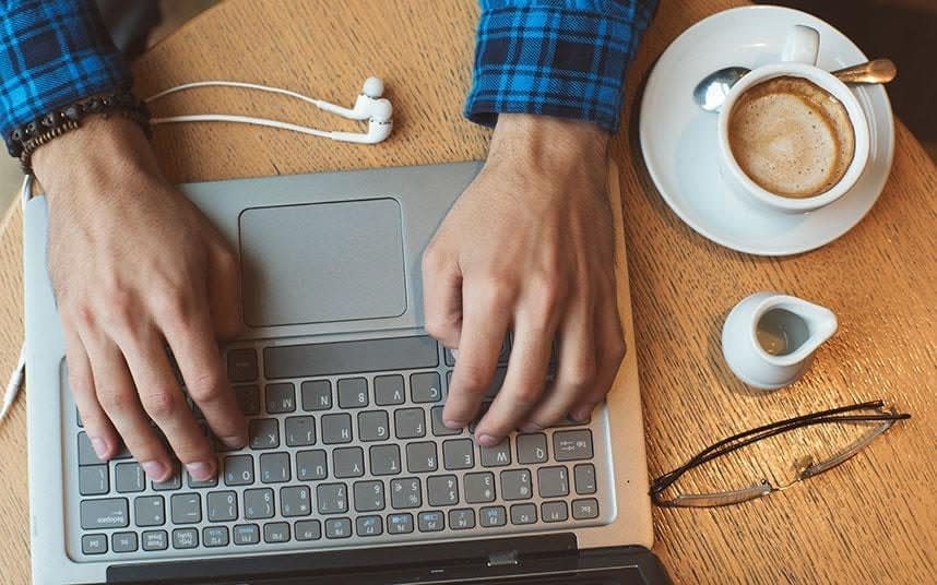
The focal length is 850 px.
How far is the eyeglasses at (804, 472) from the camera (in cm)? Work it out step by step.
Edge pixels: (650, 498), (907, 413)
True span ≈ 18.5 cm
Span in the image = sqrt((907 - 650)^2 + (498 - 413)^2) = 271 px
Depth = focal length * true span / span in the image = 850 * 18.5 / 271 = 58.0 cm
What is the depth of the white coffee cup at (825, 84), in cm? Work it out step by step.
Edge pixels: (753, 69), (835, 201)
True span ≈ 10.0 cm
Span in the image = sqrt((835 - 753)^2 + (201 - 69)^2) = 155 px
Depth = focal length * true span / span in the image = 850 * 10.0 / 155 = 54.8 cm
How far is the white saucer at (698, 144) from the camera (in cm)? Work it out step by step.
Edge pixels: (638, 134), (895, 134)
True span ≈ 18.0 cm
Span in the image = 895 - 638 = 257 px
Depth = focal length * true span / span in the image = 850 * 18.0 / 257 = 59.5 cm
